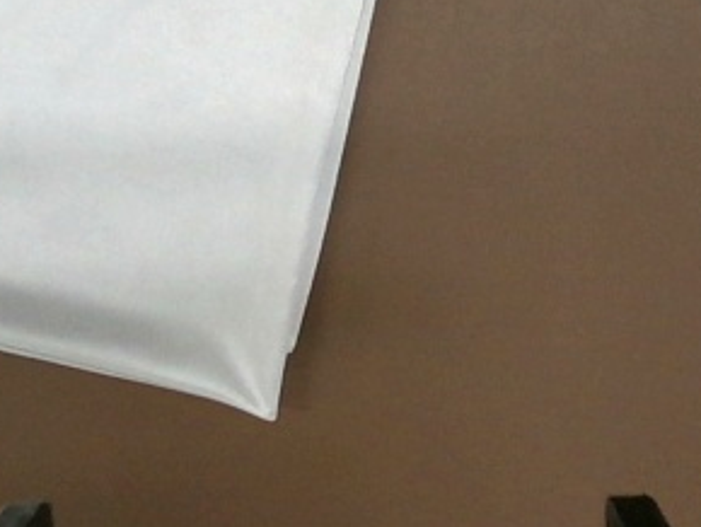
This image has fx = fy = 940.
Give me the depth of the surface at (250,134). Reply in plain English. It's roughly 55.7 centimeters from the lens.
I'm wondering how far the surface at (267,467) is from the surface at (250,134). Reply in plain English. Close to 21.0 centimeters.
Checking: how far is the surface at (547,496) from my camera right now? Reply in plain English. Depth: 60.1 centimeters.
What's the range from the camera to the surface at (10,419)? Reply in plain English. 60.8 centimeters, roughly.
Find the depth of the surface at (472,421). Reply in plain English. Maybe 59.2 centimeters.
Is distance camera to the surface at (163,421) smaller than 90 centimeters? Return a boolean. true
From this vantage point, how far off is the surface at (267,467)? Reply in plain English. 60.6 centimeters.
